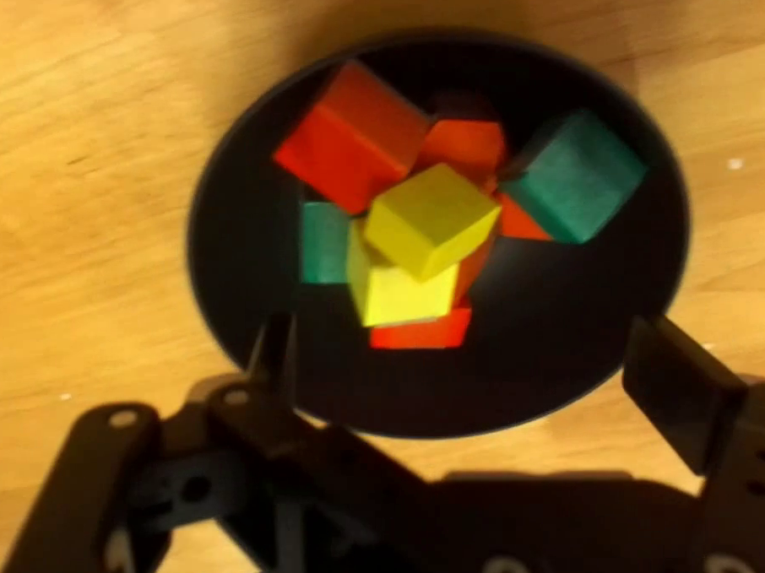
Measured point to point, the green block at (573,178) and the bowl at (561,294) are 2.8in apart.
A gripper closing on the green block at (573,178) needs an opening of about 1.5in.
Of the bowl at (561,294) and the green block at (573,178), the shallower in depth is the green block.
